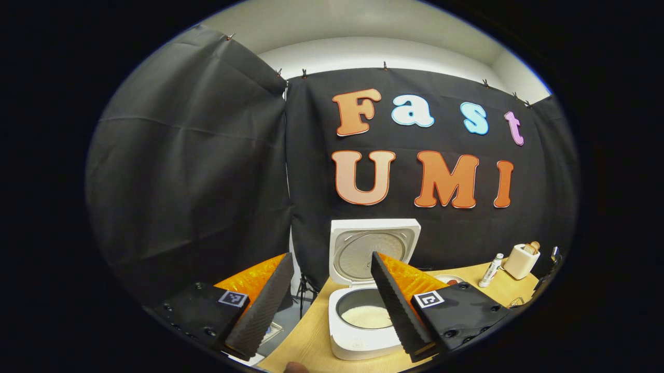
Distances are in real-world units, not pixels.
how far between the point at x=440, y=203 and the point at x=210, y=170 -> 99.2cm.
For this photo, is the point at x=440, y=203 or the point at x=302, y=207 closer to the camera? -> The point at x=440, y=203.
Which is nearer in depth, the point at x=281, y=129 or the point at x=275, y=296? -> The point at x=275, y=296.
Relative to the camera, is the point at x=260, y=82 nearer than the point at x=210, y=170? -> No.
